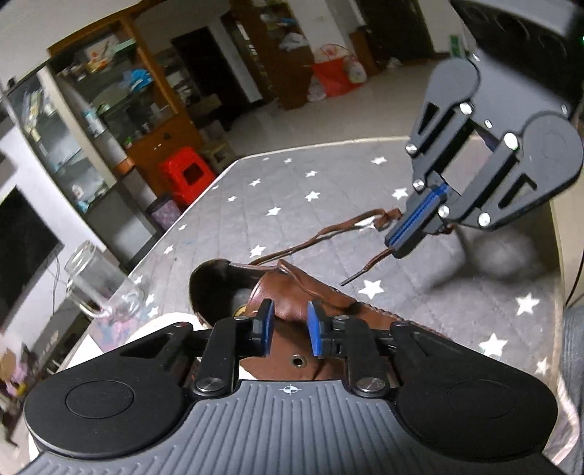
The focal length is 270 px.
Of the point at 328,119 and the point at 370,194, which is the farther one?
the point at 328,119

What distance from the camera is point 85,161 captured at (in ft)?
4.67

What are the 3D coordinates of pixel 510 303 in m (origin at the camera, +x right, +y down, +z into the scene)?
(0.161, 0.044, 0.147)

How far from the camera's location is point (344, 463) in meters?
0.04

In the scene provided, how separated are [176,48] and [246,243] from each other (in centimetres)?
417.3

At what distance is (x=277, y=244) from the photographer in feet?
1.05

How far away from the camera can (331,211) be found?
12.64 inches

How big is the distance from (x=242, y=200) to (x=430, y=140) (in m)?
0.35

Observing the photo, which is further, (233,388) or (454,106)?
(454,106)

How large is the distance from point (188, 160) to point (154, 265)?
1810 mm

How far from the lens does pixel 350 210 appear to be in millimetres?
306

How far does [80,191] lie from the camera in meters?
1.41

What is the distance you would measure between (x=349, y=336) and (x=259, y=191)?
38.3 centimetres

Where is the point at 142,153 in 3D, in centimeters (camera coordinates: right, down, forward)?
(-120.9, -73.0, 188.4)

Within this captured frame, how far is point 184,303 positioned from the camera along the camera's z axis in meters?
0.32

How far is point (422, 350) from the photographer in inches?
2.93

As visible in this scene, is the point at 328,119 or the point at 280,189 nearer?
the point at 280,189

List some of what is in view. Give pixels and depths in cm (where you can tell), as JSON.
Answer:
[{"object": "lace", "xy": [328, 231]}, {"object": "jar", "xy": [98, 281], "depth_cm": 33.0}, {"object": "shoe", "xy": [292, 292]}, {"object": "red stool", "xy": [186, 179], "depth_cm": 201.4}]
